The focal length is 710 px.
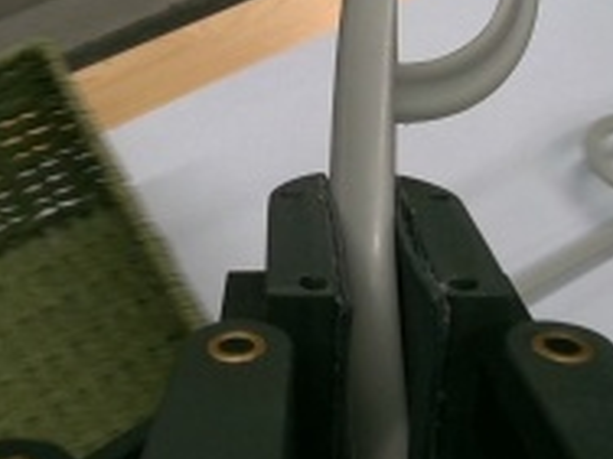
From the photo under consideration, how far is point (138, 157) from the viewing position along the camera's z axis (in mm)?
441

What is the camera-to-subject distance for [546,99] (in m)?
0.45

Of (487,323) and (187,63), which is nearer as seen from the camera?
(487,323)

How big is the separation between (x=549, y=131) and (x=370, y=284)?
1.231 ft

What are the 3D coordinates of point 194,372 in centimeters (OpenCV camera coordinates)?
(-1.1, 1.4, 7.0)

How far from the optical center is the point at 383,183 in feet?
0.34

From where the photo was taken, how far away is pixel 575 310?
14.23 inches

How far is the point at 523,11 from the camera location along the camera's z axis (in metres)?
0.16

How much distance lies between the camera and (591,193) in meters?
0.41

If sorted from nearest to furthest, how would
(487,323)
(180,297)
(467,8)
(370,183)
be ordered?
(487,323) → (370,183) → (180,297) → (467,8)

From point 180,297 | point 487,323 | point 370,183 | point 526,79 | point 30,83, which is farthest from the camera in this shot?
point 526,79

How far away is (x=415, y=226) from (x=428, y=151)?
34.3 centimetres

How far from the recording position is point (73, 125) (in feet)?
1.21

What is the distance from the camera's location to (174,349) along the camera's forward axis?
1.155 ft

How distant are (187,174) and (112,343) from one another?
0.394ft

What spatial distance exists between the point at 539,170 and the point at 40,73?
0.28 metres

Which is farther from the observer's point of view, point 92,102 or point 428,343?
point 92,102

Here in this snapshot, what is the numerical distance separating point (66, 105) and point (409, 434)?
31.4cm

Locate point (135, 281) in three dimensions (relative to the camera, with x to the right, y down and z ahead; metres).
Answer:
(-0.092, 0.028, 0.378)

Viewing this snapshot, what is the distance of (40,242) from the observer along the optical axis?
398 mm

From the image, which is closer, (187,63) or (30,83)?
(30,83)

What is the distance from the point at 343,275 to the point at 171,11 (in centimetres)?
152.8

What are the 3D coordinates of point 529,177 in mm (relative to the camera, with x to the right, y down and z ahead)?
(130, -31, 415)
